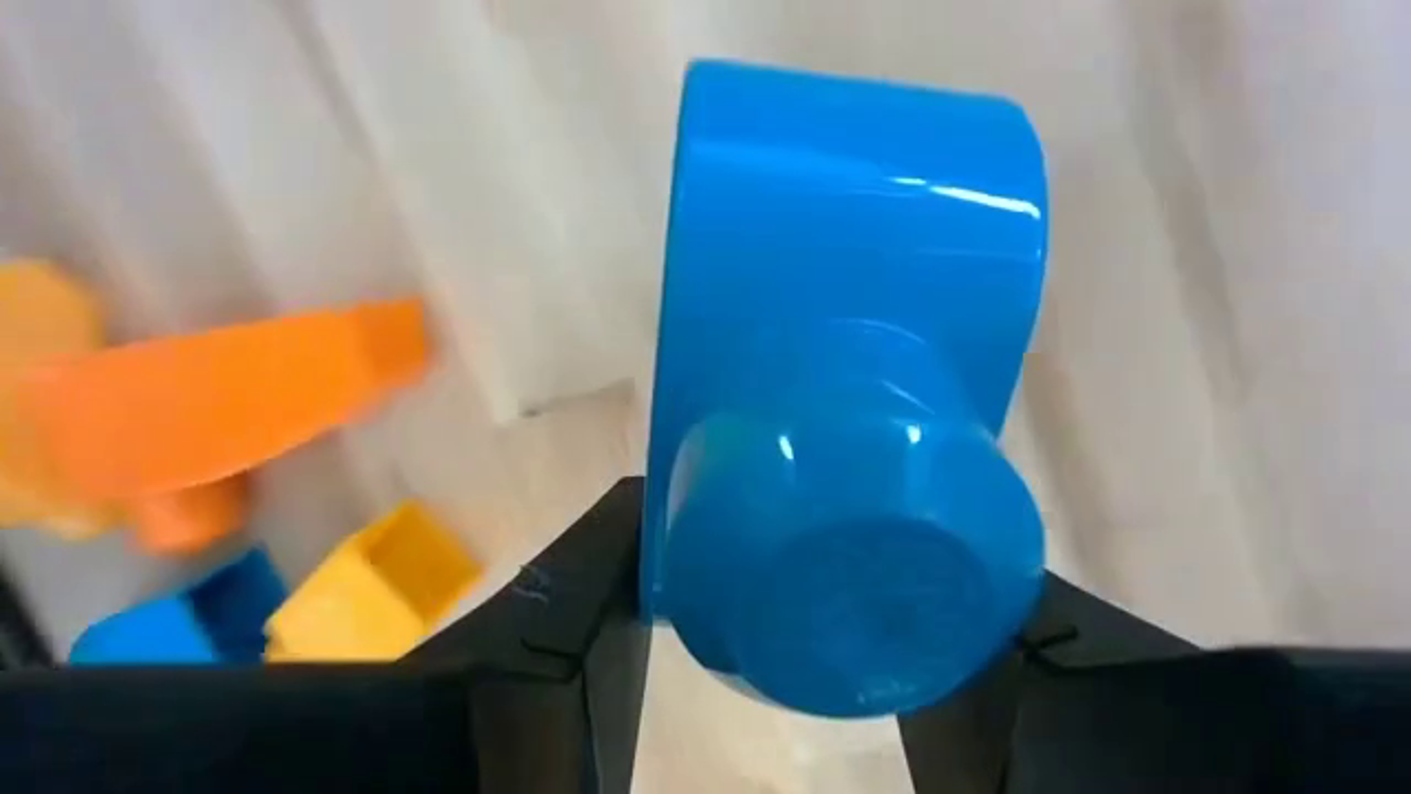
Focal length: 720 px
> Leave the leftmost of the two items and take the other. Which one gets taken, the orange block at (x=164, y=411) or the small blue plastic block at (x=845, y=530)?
the small blue plastic block
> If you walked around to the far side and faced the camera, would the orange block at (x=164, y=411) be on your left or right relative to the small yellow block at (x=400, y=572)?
right
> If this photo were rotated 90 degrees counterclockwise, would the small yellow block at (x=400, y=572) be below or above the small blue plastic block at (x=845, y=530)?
below
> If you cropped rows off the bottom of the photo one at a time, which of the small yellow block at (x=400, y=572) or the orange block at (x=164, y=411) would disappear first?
the small yellow block
